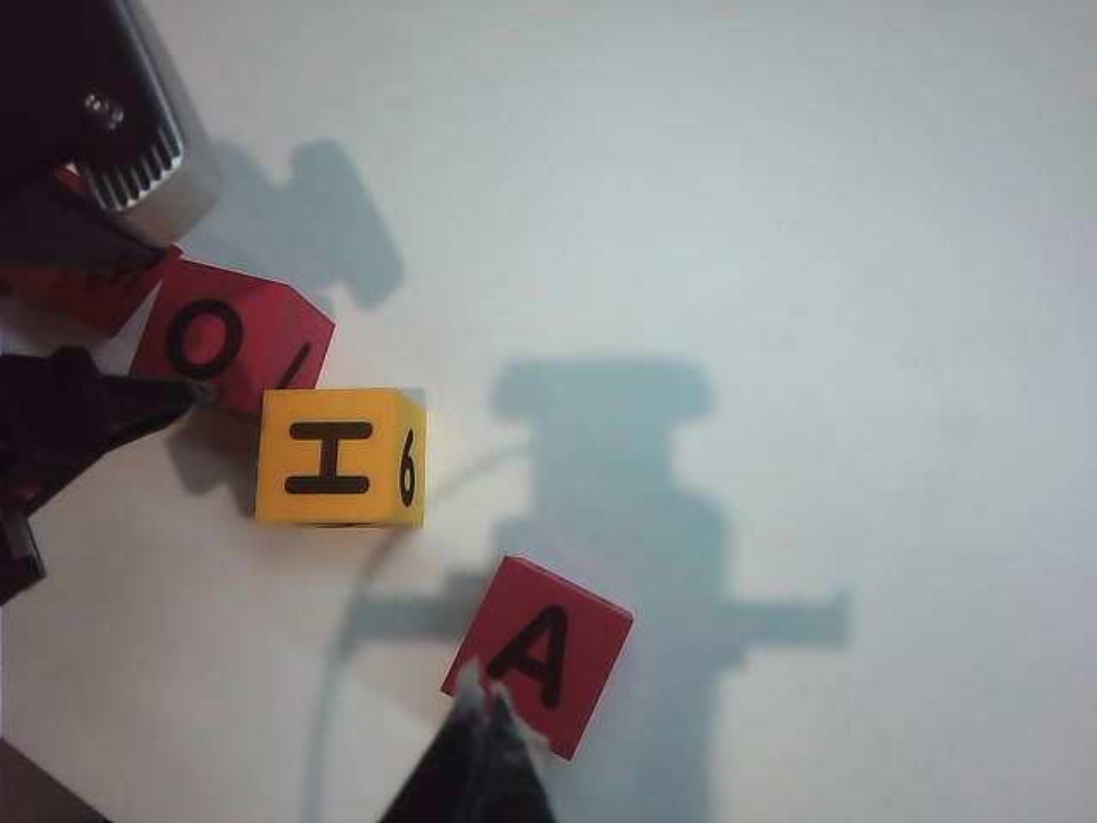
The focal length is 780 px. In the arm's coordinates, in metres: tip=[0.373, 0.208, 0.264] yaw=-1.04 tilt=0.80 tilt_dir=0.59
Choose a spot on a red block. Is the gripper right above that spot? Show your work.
Red block: pixel (237, 333)
Going straight down, the gripper lands at: (567, 646)
Error right in the image ~ -0.128 m
Error up in the image ~ 0.112 m
Image right, in the arm's axes = (cos(yaw), sin(yaw)) = (cos(-1.04), sin(-1.04)) = (0.506, -0.862)
Image up, in the arm's axes = (-sin(yaw), cos(yaw)) = (0.862, 0.506)
Move = error right * image right + error up * image up = -0.128 * (0.506, -0.862) + 0.112 * (0.862, 0.506) = (0.032, 0.167) m
Goal = tip + move = (0.373, 0.208) + (0.032, 0.167) = (0.405, 0.375) m
Length of the move = sqrt(0.032**2 + 0.167**2) = 0.170 m
Lined up (within 0.02 m)? 0.170 >= 0.02, so no
